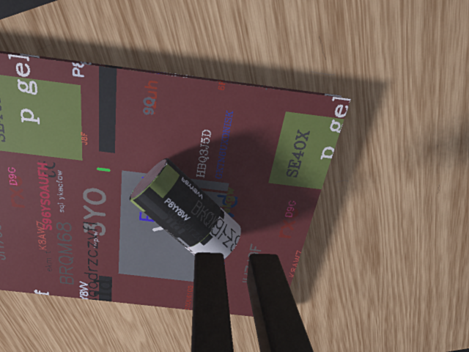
* **gripper tip distance to the battery seen at (x=185, y=210):** 0.032 meters
* **the book seen at (x=79, y=160) L/R of the gripper:** Left
* **jaw tips to the book seen at (x=79, y=160) forward along the gripper's axis:** 0.044 meters
* **fingertips to the point at (x=0, y=16):** Left: 0.104 meters, up: 0.093 meters and forward: 0.054 meters
